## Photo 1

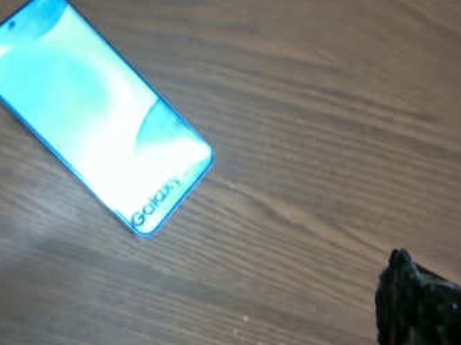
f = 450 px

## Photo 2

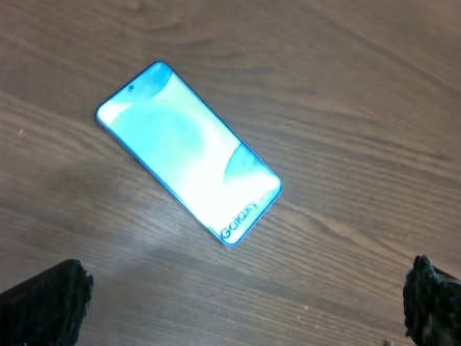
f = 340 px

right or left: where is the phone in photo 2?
Left.
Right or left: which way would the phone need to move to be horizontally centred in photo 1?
Right.
